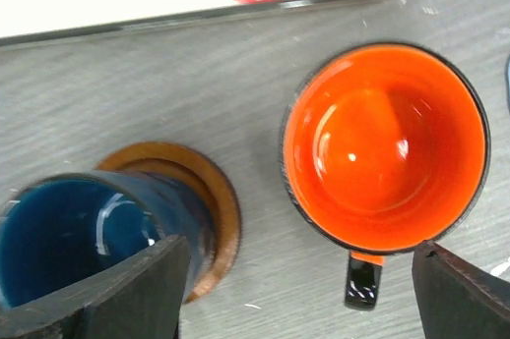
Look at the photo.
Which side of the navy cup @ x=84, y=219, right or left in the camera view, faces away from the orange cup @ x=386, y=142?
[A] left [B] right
A
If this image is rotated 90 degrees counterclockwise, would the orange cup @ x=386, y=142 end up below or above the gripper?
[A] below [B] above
B
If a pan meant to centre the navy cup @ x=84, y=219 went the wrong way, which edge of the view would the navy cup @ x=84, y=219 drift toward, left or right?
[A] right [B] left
B
